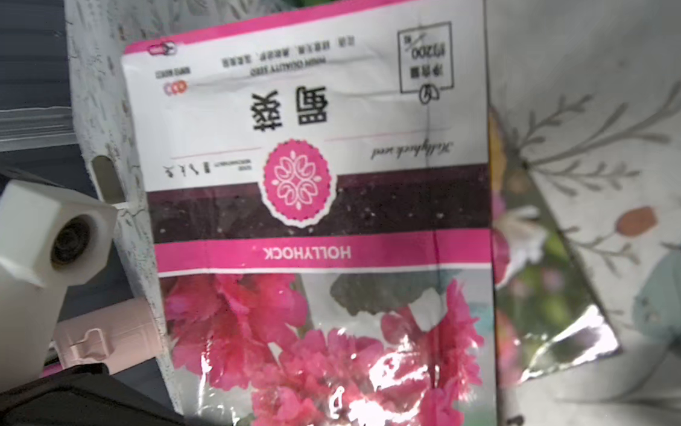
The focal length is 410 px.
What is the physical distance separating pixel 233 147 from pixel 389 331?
7.2cm

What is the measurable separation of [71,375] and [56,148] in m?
0.778

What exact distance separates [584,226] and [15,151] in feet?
3.044

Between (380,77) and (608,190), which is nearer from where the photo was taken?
(608,190)

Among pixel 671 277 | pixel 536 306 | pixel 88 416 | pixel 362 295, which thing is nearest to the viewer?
pixel 671 277

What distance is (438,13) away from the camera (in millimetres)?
107

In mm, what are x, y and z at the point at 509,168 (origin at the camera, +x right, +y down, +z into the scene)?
(44, -11, 102)

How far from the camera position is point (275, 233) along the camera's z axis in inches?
5.19

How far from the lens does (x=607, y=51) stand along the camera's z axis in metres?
0.079

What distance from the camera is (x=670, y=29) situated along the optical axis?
0.071 meters

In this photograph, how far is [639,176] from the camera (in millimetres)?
78

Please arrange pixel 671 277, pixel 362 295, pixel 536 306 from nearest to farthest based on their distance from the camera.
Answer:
1. pixel 671 277
2. pixel 536 306
3. pixel 362 295

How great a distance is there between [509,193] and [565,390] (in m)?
0.052

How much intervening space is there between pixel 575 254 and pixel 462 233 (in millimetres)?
30

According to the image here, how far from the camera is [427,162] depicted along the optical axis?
0.113m

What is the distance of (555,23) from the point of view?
8.7 centimetres

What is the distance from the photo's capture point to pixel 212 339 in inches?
5.67

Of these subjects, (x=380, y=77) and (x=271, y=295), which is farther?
(x=271, y=295)

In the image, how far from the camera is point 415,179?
11.5 centimetres

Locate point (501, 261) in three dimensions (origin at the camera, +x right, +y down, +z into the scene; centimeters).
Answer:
(4.6, 1.3, 10.9)

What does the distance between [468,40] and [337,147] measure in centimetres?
4.4

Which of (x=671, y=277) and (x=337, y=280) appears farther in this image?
(x=337, y=280)

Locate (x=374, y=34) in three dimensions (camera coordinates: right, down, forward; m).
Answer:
(0.010, -0.044, 0.115)
